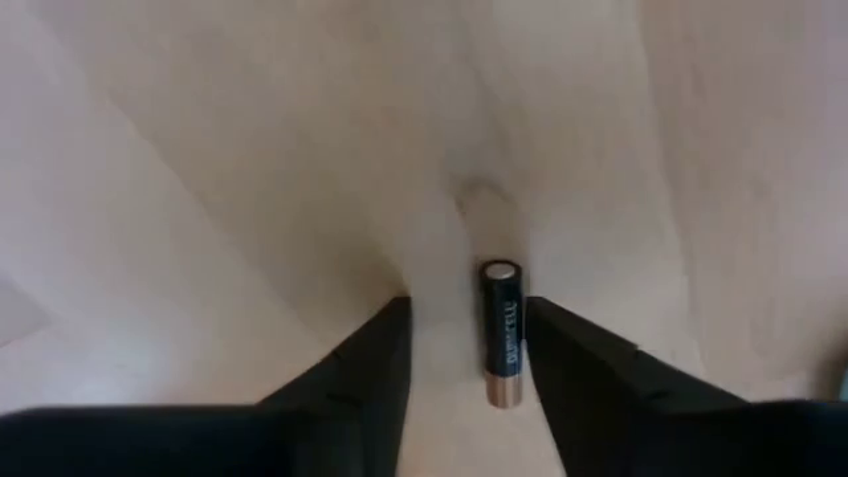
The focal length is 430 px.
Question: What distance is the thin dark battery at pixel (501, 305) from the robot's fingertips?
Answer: about 18 mm

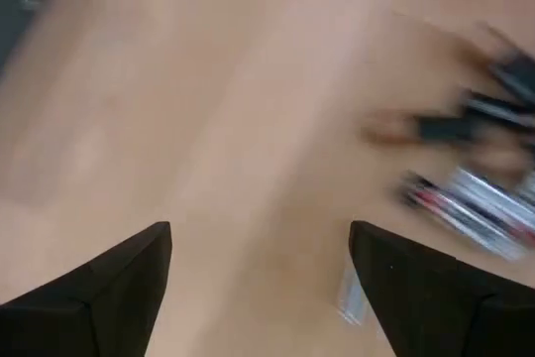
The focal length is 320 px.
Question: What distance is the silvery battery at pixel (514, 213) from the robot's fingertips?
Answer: about 112 mm

